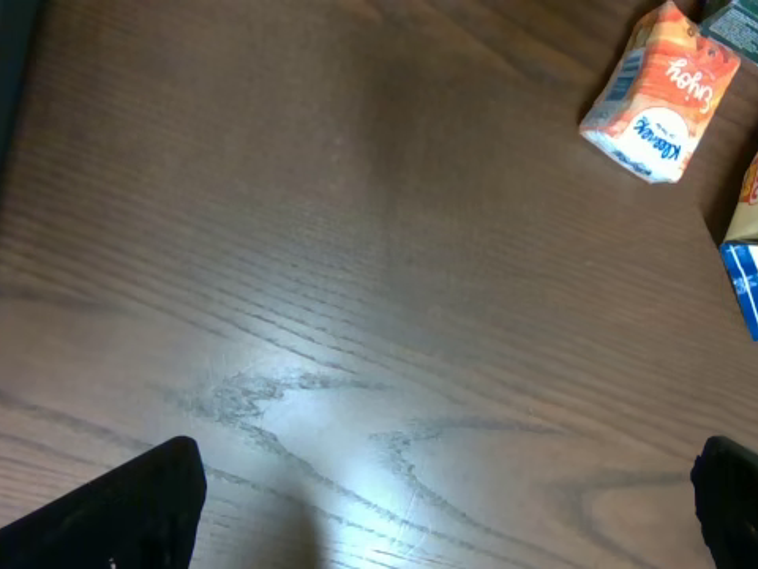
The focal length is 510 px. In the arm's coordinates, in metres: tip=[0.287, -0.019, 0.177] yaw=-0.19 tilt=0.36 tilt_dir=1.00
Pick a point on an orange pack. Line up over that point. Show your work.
Orange pack: at (646, 120)
Where the gripper would land: (393, 307)
Error right in the picture ≈ 0.120 m
Error up in the picture ≈ 0.096 m
Picture right, in the arm's axes = (cos(yaw), sin(yaw)) = (cos(-0.19), sin(-0.19)) = (0.982, -0.189)
Picture up, in the arm's axes = (-sin(yaw), cos(yaw)) = (0.189, 0.982)
Move = error right * picture right + error up * picture up = 0.120 * (0.982, -0.189) + 0.096 * (0.189, 0.982) = (0.136, 0.072) m
Goal = tip + move = (0.287, -0.019) + (0.136, 0.072) = (0.423, 0.053) m
Distance to move = sqrt(0.136^2 + 0.072^2) = 0.154 m
Lined up to begin with (within 0.02 m)? 0.154 >= 0.02, so no
